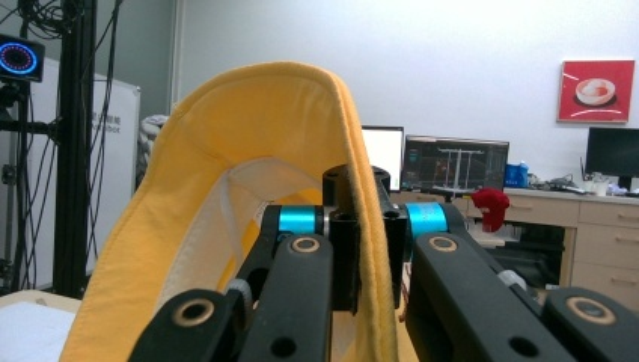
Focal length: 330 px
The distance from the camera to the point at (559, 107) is 282.3 cm.
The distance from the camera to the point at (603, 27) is 277.0 cm.
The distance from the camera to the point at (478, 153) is 175.6 cm.
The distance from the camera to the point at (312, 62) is 337.8 cm.
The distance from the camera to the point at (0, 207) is 170.2 cm.
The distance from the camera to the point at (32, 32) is 116.5 cm.
